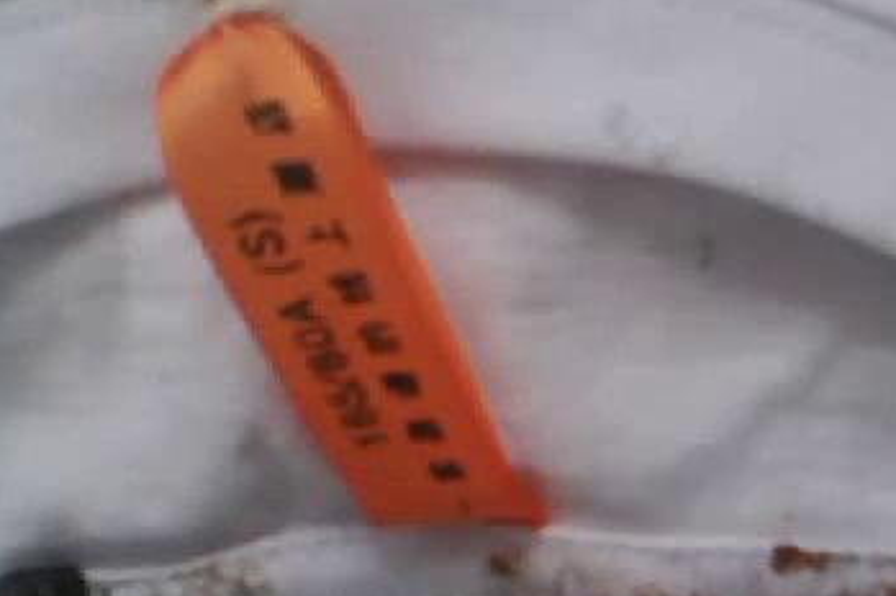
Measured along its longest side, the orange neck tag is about 4.4 cm.
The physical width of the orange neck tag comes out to 1.3 cm.
